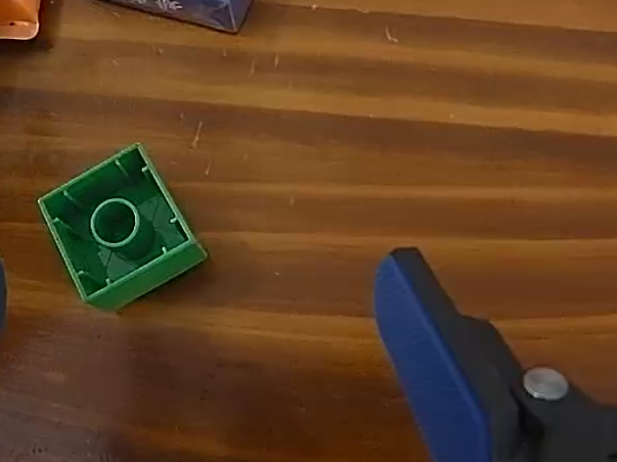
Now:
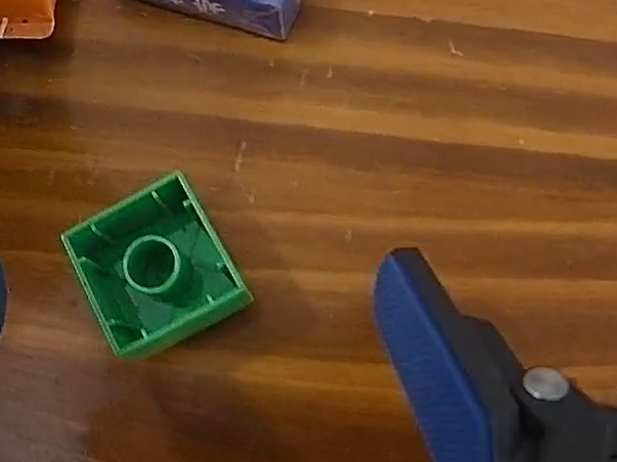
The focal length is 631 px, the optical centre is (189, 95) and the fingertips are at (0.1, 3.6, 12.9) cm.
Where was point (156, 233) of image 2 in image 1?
[119, 196]
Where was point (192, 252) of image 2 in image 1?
[153, 215]
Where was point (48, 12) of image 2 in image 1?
[33, 15]
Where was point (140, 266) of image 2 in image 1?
[106, 225]
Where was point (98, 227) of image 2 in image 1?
[70, 193]
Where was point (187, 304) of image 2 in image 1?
[148, 259]
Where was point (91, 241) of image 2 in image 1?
[64, 206]
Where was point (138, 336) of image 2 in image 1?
[103, 285]
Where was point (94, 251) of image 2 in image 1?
[67, 215]
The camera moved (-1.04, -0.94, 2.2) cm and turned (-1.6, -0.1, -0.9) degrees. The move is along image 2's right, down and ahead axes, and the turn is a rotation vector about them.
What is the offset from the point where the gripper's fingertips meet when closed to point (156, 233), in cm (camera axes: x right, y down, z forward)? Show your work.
In image 1: (119, 196)
Lens distortion: small
With the camera's turn undone = (119, 196) rotated by (1.6, 0.1, 0.9) degrees = (119, 177)
Shift in y = 177 - 233 = -56 px
Pixels from centre = 177 - 95 = 82 px
Depth = (focal length · move down - pixels from centre · move ahead) / shift = (631 · (-0.94) - 82 · 2.2) / (-56) = (-593.14 - 180.4) / (-56) = -773.54 / (-56) = 13.8 cm
Right of the camera = (x - centre x) · depth / focal length = (156 - 189) · 13.8 / 631 = -0.7 cm
Down from the camera = (y - centre y) · depth / focal length = (233 - 95) · 13.8 / 631 = 3.0 cm
Offset = (right, down, depth) - fingertips = (-0.7, 3.0, 13.8) - (0.1, 3.6, 12.9) = (-0.8, -0.6, 0.9) cm
If I closed now, would that point be between the fingertips? maybe
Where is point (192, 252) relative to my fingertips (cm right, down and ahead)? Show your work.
In image 1: (153, 215)
Lens distortion: small
With the camera's turn undone = (153, 215) rotated by (1.6, 0.1, 0.9) degrees = (153, 196)
Shift in y = 196 - 252 = -56 px
Pixels from centre = 196 - 95 = 101 px
Depth = (focal length · move down - pixels from centre · move ahead) / shift = (631 · (-0.94) - 101 · 2.2) / (-56) = (-593.14 - 222.2) / (-56) = -815.34 / (-56) = 14.6 cm
Right of the camera = (x - centre x) · depth / focal length = (192 - 189) · 14.6 / 631 = 0.1 cm
Down from the camera = (y - centre y) · depth / focal length = (252 - 95) · 14.6 / 631 = 3.6 cm
Offset = (right, down, depth) - fingertips = (0.1, 3.6, 14.6) - (0.1, 3.6, 12.9) = (0.0, 0.0, 1.7) cm
If I closed now, would that point be between the fingertips? no
